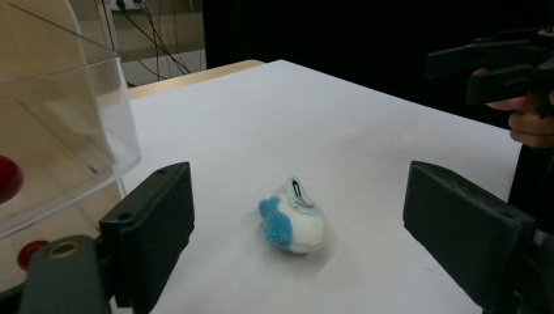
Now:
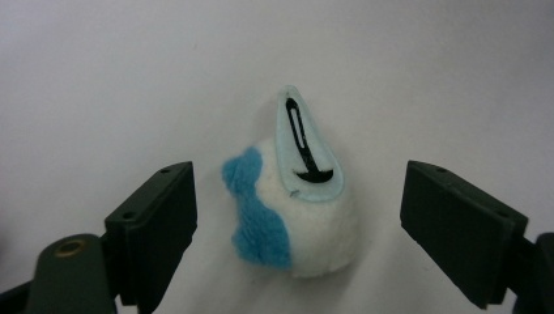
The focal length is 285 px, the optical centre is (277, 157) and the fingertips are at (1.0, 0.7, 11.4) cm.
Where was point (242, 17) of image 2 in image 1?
[270, 148]
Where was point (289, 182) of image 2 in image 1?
[293, 204]
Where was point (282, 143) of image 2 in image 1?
[291, 191]
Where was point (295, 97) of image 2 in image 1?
[297, 180]
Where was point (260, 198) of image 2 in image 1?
[278, 210]
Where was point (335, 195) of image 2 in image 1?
[314, 213]
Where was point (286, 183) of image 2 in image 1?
[292, 204]
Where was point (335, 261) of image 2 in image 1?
[313, 240]
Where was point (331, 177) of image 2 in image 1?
[312, 207]
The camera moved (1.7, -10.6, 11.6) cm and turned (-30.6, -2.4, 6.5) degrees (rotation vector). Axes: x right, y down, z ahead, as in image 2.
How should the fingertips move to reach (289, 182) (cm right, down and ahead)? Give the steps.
Same point in image 1: (293, 204)
Lens distortion: small
Without the rotation = (293, 204) rotated by (30.6, 2.4, -6.5) degrees = (303, 43)
Disparity in y = 43 - 182 = -139 px
Pixels from centre = 43 - 157 = -114 px
Depth = (focal length · move down - pixels from centre · move ahead) / disparity = (285 · (-10.6) - (-114) · 11.6) / (-139) = (-3021 - (-1322.4)) / (-139) = -1698.6 / (-139) = 12.2 cm
Right of the camera = (x - centre x) · depth / focal length = (289 - 277) · 12.2 / 285 = 0.5 cm
Down from the camera = (y - centre y) · depth / focal length = (182 - 157) · 12.2 / 285 = 1.1 cm
From the fingertips = (right, down, depth) - fingertips = (0.5, 1.1, 12.2) - (1.0, 0.7, 11.4) = (-0.5, 0.4, 0.8) cm
Is that point where the fingertips would close? maybe
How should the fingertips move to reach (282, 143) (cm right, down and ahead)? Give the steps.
Same point in image 1: (291, 191)
Lens distortion: small
Without the rotation = (291, 191) rotated by (30.6, 2.4, -6.5) degrees = (300, 29)
Disparity in y = 29 - 143 = -114 px
Pixels from centre = 29 - 157 = -128 px
Depth = (focal length · move down - pixels from centre · move ahead) / disparity = (285 · (-10.6) - (-128) · 11.6) / (-114) = (-3021 - (-1484.8)) / (-114) = -1536.2 / (-114) = 13.5 cm
Right of the camera = (x - centre x) · depth / focal length = (282 - 277) · 13.5 / 285 = 0.2 cm
Down from the camera = (y - centre y) · depth / focal length = (143 - 157) · 13.5 / 285 = -0.7 cm
From the fingertips = (right, down, depth) - fingertips = (0.2, -0.7, 13.5) - (1.0, 0.7, 11.4) = (-0.8, -1.4, 2.1) cm
Is that point where the fingertips would close? no
